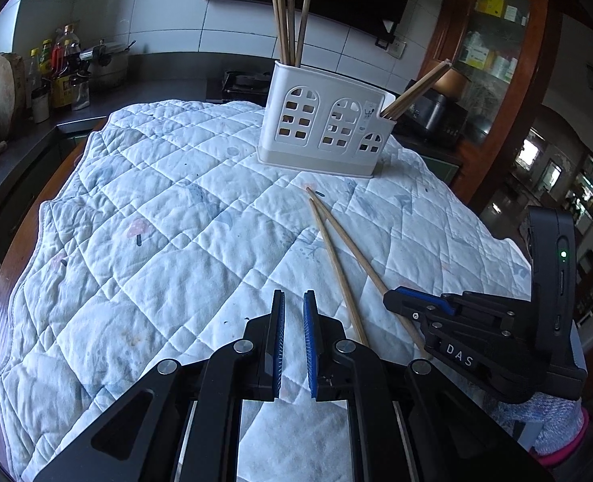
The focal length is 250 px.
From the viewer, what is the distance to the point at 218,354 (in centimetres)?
7.4

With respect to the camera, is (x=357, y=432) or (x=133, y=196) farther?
(x=133, y=196)

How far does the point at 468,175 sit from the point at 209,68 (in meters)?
1.286

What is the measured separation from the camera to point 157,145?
316mm

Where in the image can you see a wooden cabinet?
(498, 56)

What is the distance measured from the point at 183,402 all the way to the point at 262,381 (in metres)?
0.028

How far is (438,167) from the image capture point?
0.926 meters

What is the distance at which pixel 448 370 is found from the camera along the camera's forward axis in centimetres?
17.0

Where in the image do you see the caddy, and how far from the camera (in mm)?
(322, 128), 310 mm

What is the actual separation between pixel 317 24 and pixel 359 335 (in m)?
1.220

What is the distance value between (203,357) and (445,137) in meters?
1.192

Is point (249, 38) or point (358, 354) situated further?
point (249, 38)

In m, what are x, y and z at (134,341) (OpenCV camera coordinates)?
(-0.111, 0.070, 0.133)

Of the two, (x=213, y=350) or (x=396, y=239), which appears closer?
(x=213, y=350)

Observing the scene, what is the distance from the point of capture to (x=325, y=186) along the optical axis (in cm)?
33.0

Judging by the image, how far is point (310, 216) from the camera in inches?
10.92

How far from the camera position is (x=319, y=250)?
242 mm

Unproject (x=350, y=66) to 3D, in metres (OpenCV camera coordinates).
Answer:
(0.275, -0.874, 0.998)

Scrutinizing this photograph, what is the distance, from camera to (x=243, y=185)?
0.943ft
